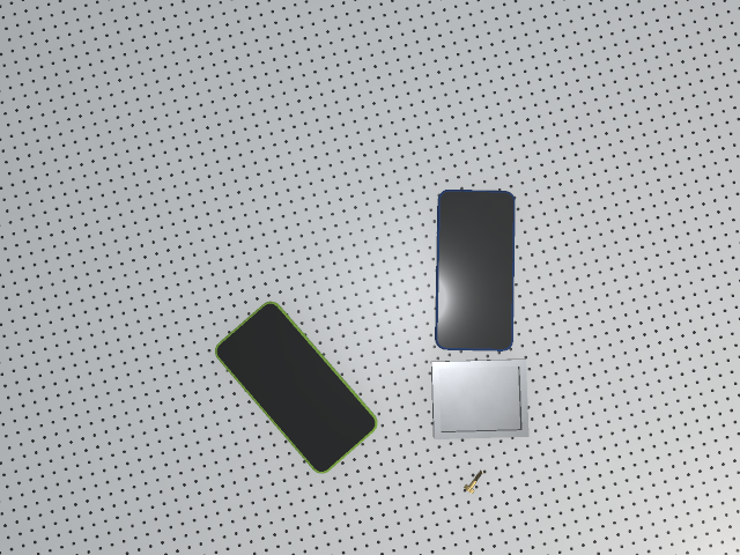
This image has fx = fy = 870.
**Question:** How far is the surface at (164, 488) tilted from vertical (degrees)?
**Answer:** 90

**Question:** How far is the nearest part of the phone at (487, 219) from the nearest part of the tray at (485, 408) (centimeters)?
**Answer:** 0.7

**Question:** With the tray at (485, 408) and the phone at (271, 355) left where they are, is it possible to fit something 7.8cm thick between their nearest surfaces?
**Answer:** No

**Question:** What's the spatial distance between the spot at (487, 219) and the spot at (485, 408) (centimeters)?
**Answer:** 16.8

